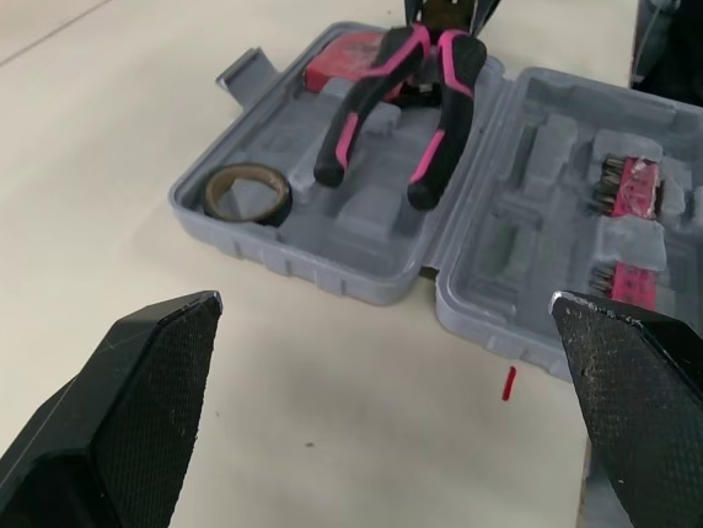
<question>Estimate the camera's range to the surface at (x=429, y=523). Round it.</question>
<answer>It's about 0.16 m away.</answer>
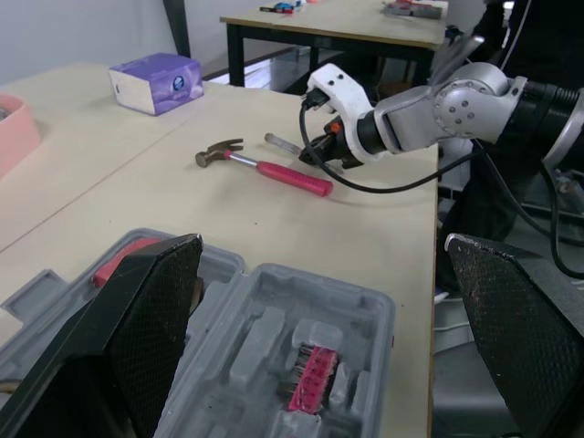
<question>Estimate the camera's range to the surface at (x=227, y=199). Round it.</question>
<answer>It's about 0.42 m away.</answer>
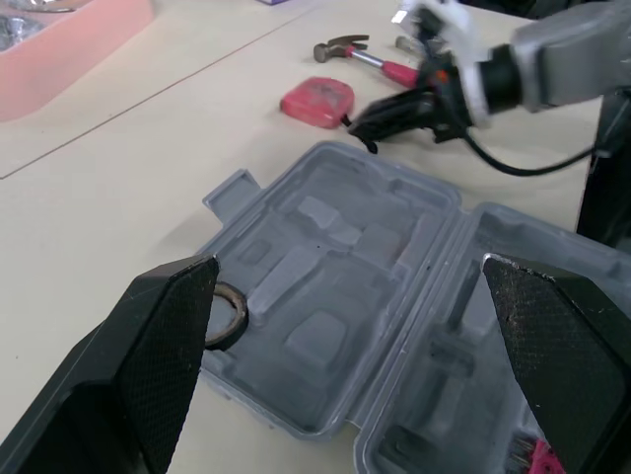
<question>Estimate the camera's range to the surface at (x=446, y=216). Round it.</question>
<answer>It's about 0.27 m away.</answer>
